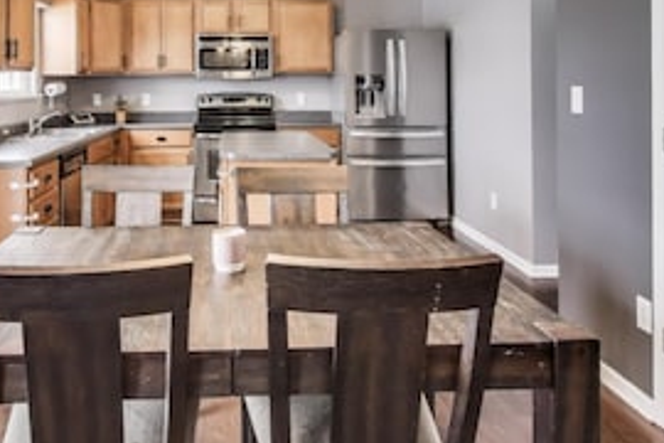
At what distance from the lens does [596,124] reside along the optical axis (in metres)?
2.86

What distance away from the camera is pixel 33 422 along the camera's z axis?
3.67 ft

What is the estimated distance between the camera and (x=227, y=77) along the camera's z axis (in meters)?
5.94

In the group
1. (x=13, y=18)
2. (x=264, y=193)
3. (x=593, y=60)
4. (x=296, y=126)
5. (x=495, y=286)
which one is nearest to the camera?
(x=495, y=286)

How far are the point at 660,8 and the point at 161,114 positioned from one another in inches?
183

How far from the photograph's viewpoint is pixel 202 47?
572cm

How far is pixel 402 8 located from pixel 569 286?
383 cm

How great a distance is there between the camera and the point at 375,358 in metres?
1.19

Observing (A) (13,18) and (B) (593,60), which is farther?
(A) (13,18)

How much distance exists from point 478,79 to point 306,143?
2085mm

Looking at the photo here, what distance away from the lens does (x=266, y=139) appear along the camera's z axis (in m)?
3.95

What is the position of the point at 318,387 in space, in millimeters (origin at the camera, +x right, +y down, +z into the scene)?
(-35, 292, 1267)

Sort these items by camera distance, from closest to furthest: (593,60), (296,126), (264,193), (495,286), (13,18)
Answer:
(495,286) < (264,193) < (593,60) < (13,18) < (296,126)

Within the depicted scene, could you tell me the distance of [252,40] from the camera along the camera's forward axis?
5774mm

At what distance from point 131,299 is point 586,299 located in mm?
2454

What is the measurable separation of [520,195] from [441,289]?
365 cm

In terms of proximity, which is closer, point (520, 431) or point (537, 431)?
point (537, 431)

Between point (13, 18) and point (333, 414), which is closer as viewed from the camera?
point (333, 414)

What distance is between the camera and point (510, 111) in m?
4.65

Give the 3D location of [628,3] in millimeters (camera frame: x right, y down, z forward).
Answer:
(1121, -855, 2592)

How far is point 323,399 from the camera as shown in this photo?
5.31 ft

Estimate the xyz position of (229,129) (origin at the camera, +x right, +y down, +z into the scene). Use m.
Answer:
(-0.95, -0.86, 5.86)

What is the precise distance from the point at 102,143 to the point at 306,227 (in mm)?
3177
